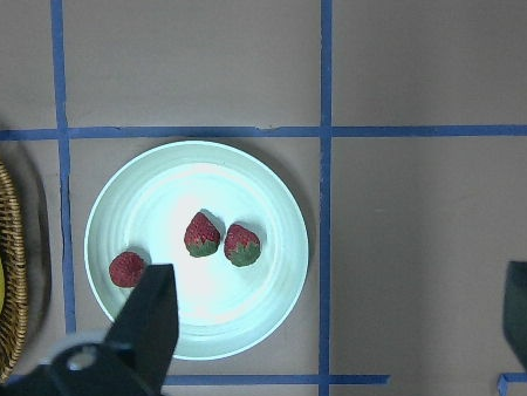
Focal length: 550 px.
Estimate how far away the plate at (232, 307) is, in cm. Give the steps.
Real span ≈ 19.8 cm
Edges: (102, 191), (294, 304)
Span in the image = √((294 - 102)² + (304 - 191)²) = 223 px
Depth = focal length × real span / span in the image = 550 × 19.8 / 223 = 48.8 cm
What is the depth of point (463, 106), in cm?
49.6
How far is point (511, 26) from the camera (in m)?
0.488
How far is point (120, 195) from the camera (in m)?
0.490
